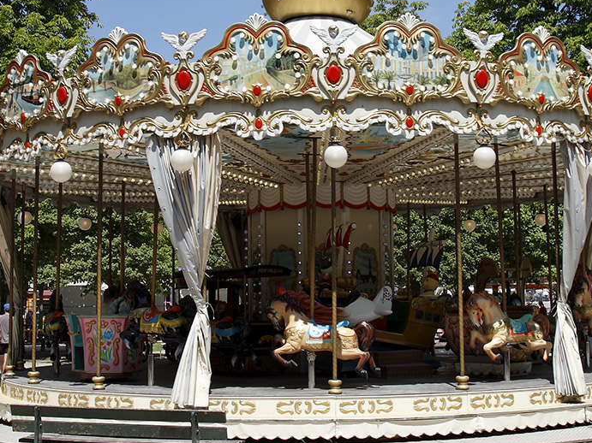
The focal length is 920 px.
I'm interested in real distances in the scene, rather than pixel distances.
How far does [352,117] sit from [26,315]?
13225mm

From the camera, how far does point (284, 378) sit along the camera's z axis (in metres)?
14.0

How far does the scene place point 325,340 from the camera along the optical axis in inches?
475

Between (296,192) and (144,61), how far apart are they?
5.53 m

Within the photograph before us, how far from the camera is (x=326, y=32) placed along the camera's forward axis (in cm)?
1161

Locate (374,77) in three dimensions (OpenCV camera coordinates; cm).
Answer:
(97, -178, 1129)

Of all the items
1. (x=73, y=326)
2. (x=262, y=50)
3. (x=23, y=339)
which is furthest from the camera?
(x=23, y=339)

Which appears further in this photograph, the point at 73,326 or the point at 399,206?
the point at 399,206

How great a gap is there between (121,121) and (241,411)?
3.92 m

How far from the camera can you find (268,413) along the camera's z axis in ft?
37.0

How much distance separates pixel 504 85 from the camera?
11.6m

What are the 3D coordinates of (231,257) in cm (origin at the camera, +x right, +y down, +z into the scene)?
(-128, 70, 1822)

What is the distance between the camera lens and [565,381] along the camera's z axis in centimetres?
1235

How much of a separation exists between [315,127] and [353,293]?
4.23 meters

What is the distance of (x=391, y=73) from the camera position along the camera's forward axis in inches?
446

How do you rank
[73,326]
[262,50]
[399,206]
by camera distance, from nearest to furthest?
1. [262,50]
2. [73,326]
3. [399,206]

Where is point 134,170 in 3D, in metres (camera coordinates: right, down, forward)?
(-2.96, -0.94, 16.73)

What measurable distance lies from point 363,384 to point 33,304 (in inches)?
192

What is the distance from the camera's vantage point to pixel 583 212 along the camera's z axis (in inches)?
487

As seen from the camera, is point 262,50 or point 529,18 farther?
point 529,18

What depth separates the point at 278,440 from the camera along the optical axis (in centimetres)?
1122

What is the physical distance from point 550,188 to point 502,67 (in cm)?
924

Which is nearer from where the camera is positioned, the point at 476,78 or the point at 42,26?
the point at 476,78
